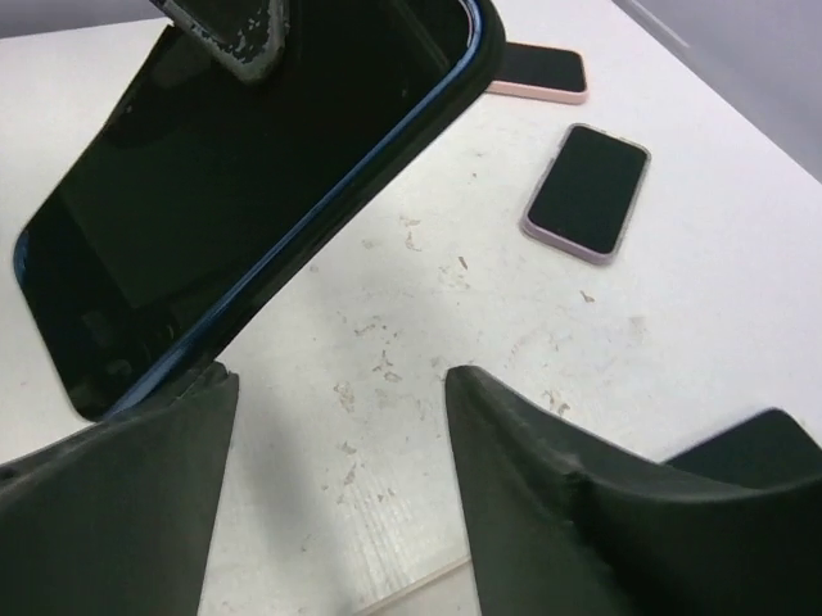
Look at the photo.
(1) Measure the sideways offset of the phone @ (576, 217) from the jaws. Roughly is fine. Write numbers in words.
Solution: right by seven inches
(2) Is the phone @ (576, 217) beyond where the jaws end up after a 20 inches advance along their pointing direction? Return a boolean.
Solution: false
